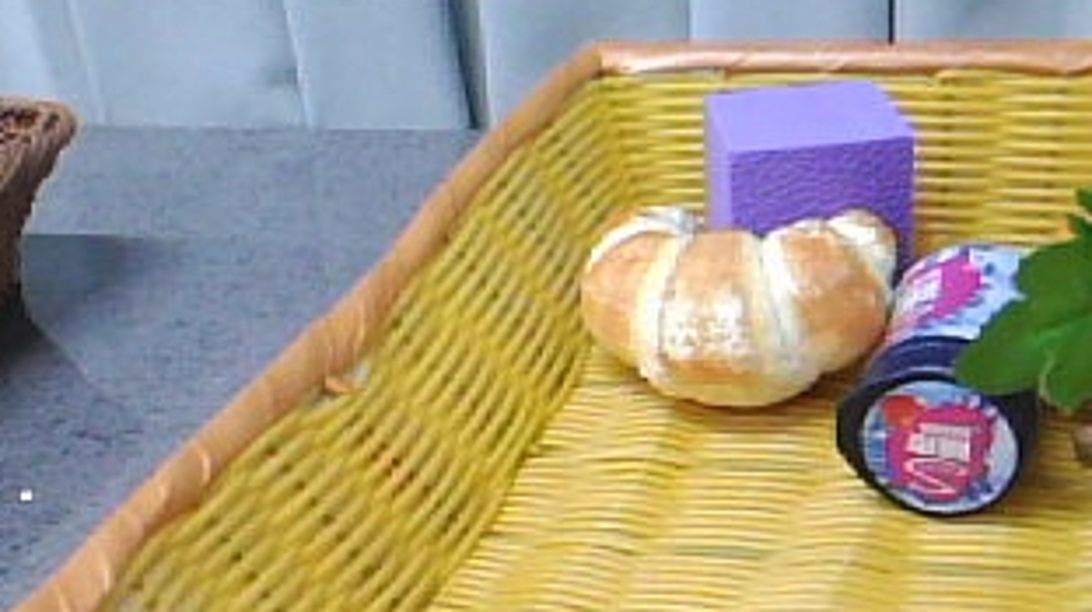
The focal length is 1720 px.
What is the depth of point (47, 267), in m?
0.706
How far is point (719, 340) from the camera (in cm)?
49.8
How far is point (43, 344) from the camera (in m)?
0.639
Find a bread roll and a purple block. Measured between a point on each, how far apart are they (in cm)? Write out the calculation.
Bread roll: at (733, 316), depth ≈ 49.7 cm
Purple block: at (820, 148), depth ≈ 52.9 cm
Difference across the image ≈ 6.1 cm
Depth difference = 52.9 - 49.7 = 3.2 cm
Distance = √(difference across the image² + depth difference²) = √(6.1² + 3.2²) = 6.9 cm
